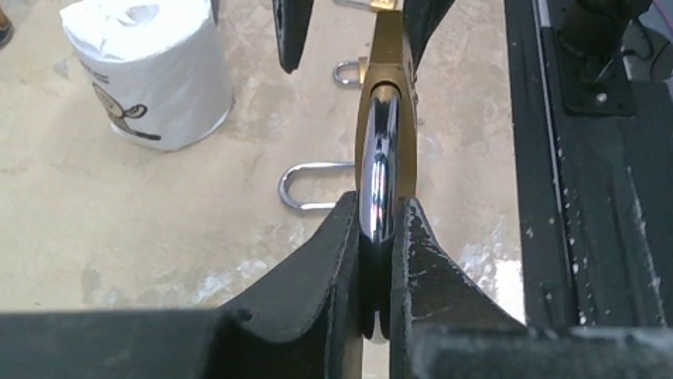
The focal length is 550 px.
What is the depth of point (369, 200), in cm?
11.7
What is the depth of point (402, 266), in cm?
9.4
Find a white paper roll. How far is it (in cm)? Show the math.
Location: (149, 62)
Edges: (94, 91), (219, 34)
Apparent span = √((219 − 94)² + (91 − 34)²) = 137 px
Real span ≈ 10.8 cm
Distance from the camera = focal length × real span ÷ apparent span = 550 × 10.8 ÷ 137 = 43.4 cm
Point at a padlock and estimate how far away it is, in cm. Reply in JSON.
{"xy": [382, 105], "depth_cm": 13.8}
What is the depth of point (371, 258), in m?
0.10
